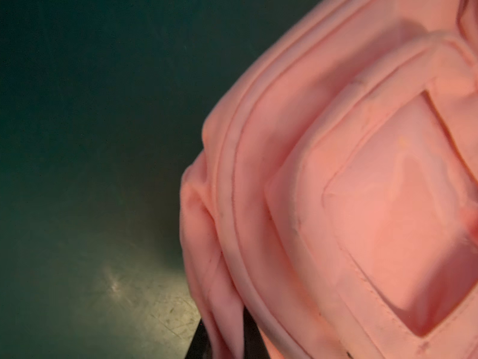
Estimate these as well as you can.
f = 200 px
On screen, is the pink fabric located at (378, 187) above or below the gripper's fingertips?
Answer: The pink fabric located at (378, 187) appears above the gripper's fingertips in the picture.
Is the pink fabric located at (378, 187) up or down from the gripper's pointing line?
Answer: You'd move up.
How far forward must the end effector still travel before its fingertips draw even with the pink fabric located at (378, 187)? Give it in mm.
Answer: Approx. 24 mm.
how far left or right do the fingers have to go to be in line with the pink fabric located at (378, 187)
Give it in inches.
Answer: Close to 2.9 in to the right.
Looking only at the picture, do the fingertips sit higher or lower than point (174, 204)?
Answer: In the picture, the fingertips appear lower than point (174, 204).
